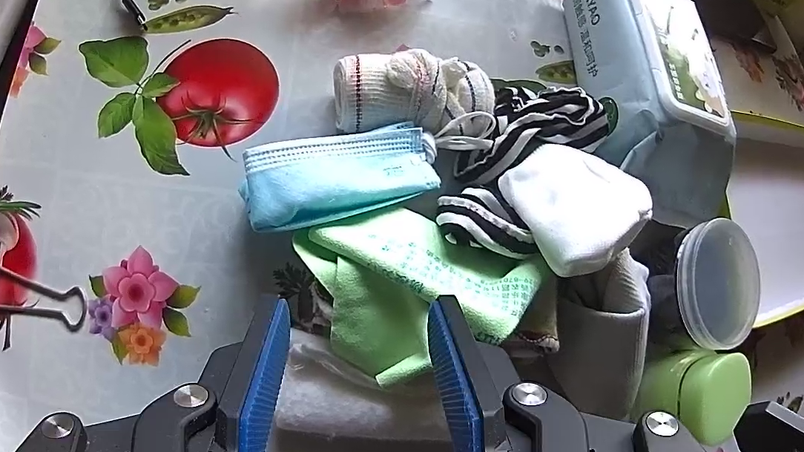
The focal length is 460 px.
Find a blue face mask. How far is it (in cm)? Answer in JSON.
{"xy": [297, 185], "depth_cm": 17.8}
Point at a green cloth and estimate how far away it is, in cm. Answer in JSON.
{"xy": [384, 265], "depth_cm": 17.0}
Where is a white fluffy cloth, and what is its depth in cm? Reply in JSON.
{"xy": [581, 208], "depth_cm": 16.9}
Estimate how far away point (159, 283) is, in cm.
20.7
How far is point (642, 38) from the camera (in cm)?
21.2
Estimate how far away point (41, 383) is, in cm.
18.2
